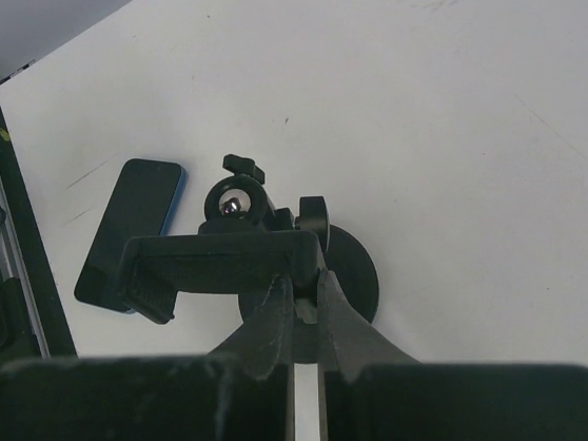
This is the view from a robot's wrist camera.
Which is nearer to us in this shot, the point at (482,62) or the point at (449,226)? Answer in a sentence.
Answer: Comparing the point at (482,62) and the point at (449,226), the smaller distance from the camera belongs to the point at (449,226).
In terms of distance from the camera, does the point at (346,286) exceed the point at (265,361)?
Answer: yes
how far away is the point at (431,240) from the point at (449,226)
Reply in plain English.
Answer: Straight-line distance, the point at (449,226) to the point at (431,240): 18 mm.
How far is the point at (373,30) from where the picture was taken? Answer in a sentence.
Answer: The distance between the lens and the point at (373,30) is 417 mm.
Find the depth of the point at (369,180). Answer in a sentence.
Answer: The point at (369,180) sits 355 mm from the camera.
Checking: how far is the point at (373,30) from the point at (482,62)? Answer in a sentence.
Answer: Taking depth into account, the point at (373,30) and the point at (482,62) are 113 mm apart.
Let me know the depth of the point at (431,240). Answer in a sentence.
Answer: As far as I can tell, the point at (431,240) is 321 mm from the camera.
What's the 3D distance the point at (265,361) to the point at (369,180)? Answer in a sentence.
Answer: The actual distance between the point at (265,361) and the point at (369,180) is close to 295 mm.
